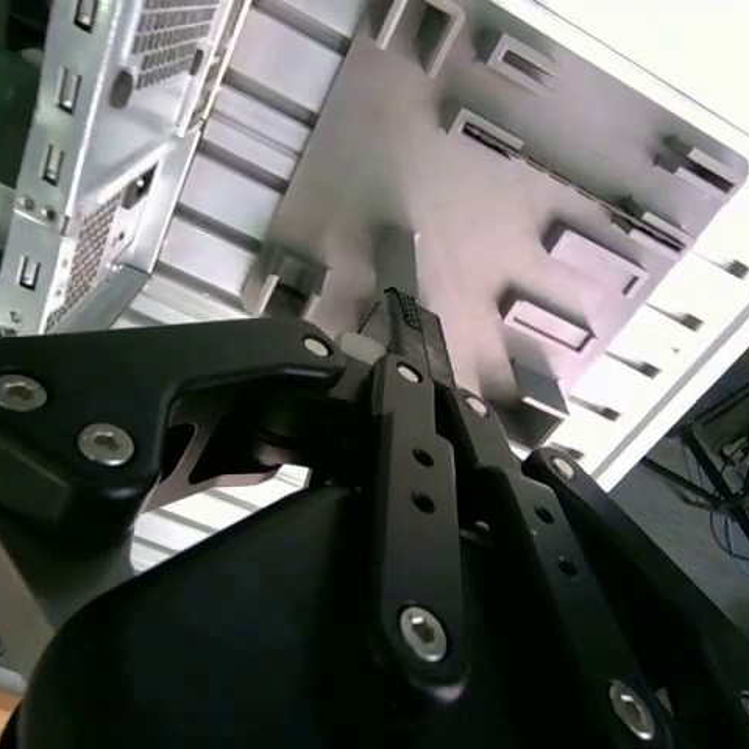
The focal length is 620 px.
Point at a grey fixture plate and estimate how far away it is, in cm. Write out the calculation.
Pixel: (381, 167)
Edges: (322, 113), (638, 306)
Size in pixels = √((638 − 322)² + (306 − 113)²) = 370 px
Physical size ≈ 21.5 cm
Depth = focal length × physical size ÷ size in pixels = 620 × 21.5 ÷ 370 = 36.0 cm
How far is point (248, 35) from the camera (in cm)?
30.7
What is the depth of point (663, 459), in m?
1.366
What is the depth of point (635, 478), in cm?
146.9
